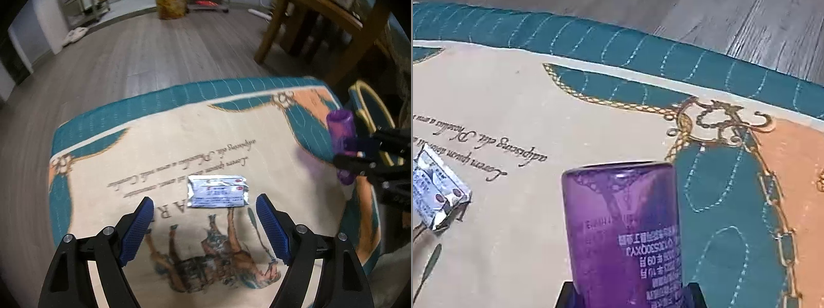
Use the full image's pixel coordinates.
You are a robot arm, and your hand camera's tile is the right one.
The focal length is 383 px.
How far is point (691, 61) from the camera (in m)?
0.204
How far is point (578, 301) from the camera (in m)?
0.107
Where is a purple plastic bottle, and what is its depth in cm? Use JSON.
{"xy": [628, 269], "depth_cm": 9.8}
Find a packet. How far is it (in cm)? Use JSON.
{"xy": [431, 192], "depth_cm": 19.1}
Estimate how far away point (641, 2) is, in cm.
58.2
